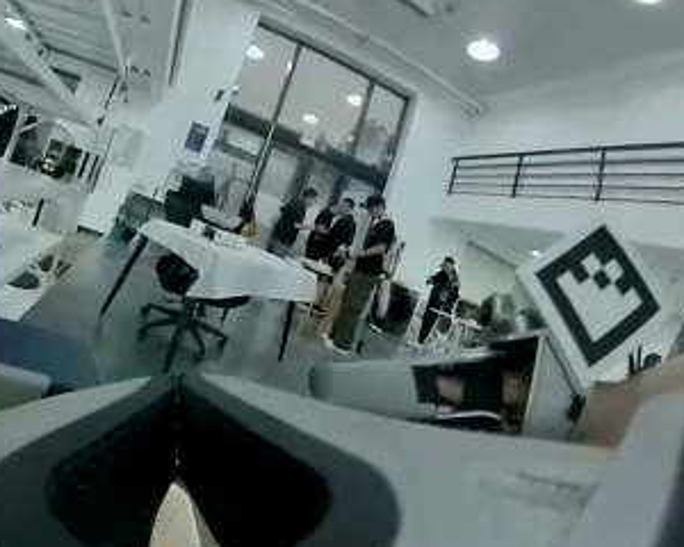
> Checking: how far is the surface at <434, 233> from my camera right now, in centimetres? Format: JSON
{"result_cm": 714.8}
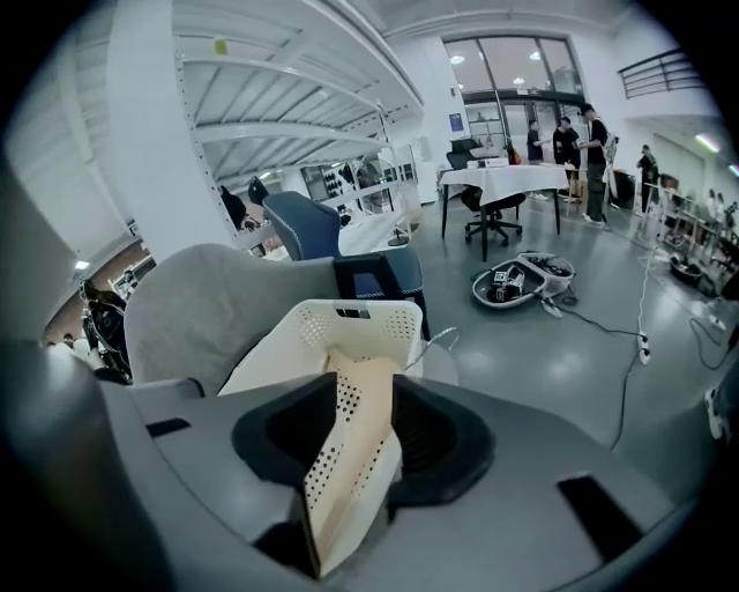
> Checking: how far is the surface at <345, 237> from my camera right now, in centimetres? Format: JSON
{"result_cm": 165.6}
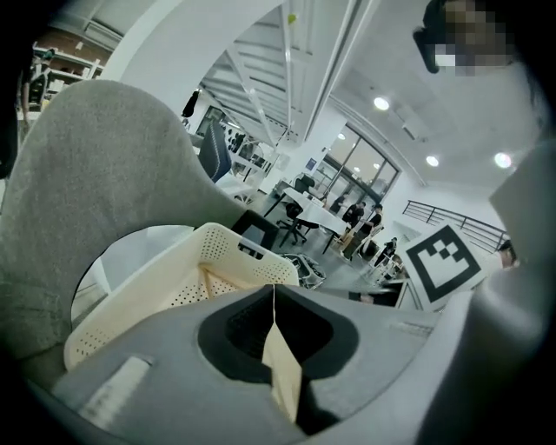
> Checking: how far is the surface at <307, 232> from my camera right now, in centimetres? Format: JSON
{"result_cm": 284.5}
